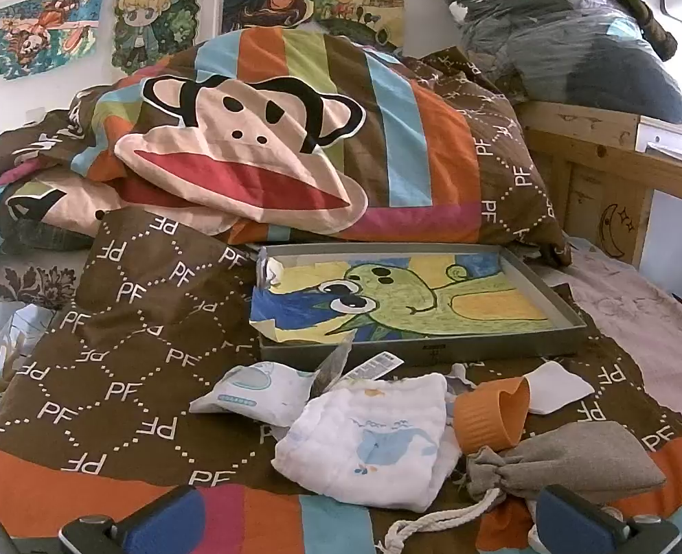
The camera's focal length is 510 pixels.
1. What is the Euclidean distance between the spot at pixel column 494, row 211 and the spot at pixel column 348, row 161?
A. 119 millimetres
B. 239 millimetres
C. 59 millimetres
B.
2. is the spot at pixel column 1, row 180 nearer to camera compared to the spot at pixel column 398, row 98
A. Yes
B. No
A.
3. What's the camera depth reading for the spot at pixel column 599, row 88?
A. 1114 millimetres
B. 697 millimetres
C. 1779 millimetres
A.
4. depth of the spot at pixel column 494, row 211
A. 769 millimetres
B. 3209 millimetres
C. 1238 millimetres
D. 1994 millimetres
A.
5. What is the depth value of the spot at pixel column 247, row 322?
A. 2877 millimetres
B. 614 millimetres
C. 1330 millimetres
B.
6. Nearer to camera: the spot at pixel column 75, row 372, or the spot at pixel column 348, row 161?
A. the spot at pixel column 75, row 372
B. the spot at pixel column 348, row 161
A.
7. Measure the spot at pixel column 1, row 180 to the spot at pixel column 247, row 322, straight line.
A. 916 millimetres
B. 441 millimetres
B.
